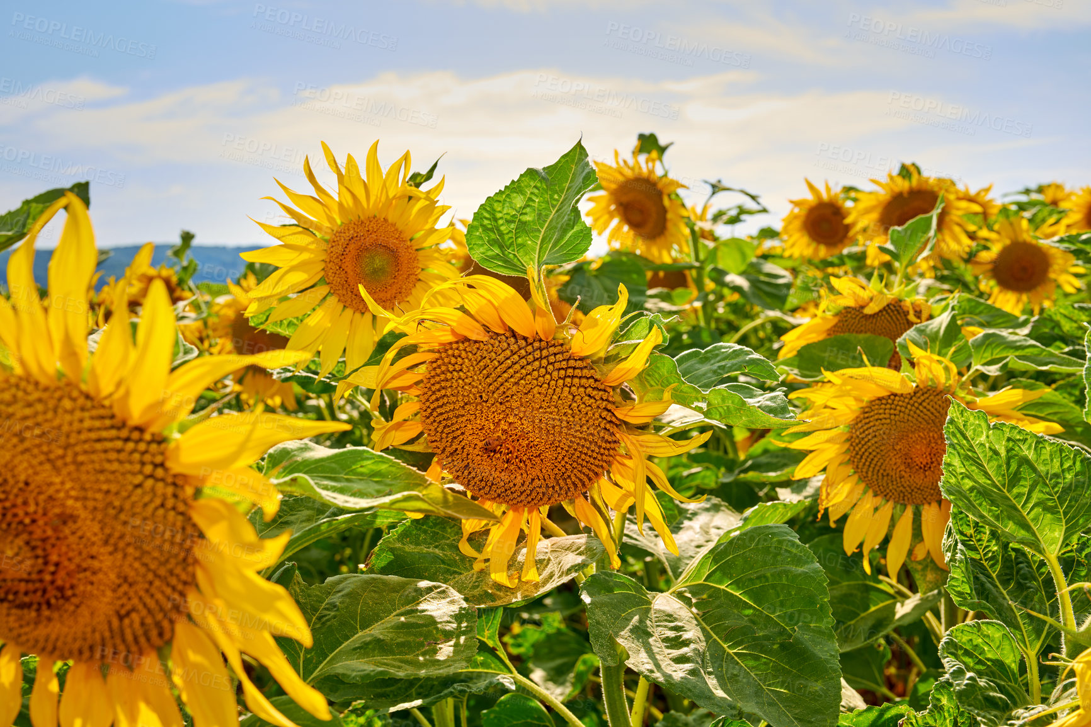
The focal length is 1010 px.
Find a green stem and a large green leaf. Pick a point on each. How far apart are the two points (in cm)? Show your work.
Green stem: at (1064, 605), depth ≈ 70.4 cm
Large green leaf: at (730, 630), depth ≈ 72.9 cm
Difference across the image ≈ 22.9 cm
Depth difference = 72.9 − 70.4 = 2.5 cm
Distance = √(difference across the image² + depth difference²) = √(22.9² + 2.5²) = 23.0 cm
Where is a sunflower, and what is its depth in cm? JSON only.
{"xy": [525, 416], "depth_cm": 72.1}
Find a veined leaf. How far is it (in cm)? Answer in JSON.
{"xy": [457, 569], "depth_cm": 78.0}
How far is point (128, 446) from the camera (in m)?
0.537
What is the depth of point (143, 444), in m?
0.539
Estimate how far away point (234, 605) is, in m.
0.537
